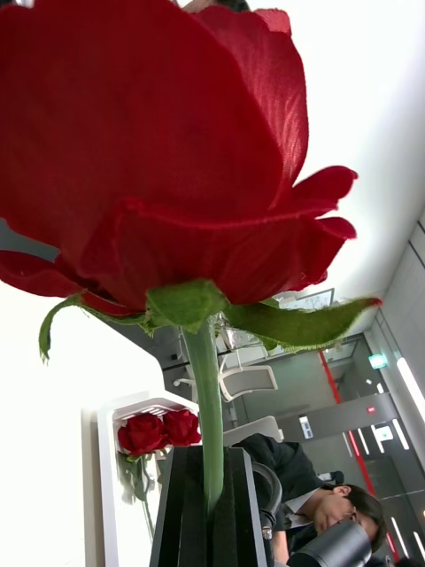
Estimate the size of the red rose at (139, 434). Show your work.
Physical size ≈ 8.0 cm
Edge pixels: (119, 440), (163, 429)
Apparent size = √((163 - 119)² + (440 - 429)²) = 45 px
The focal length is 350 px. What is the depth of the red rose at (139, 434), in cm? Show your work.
Depth = focal length × physical size / apparent size = 350 × 8.0 / 45 = 62.2 cm
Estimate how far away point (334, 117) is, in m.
2.115
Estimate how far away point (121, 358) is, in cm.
75.3
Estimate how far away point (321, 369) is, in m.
5.095
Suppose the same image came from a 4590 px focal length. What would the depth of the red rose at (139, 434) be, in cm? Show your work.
Depth = focal length × physical size / apparent size = 4590 × 8.0 / 45 = 816.0 cm
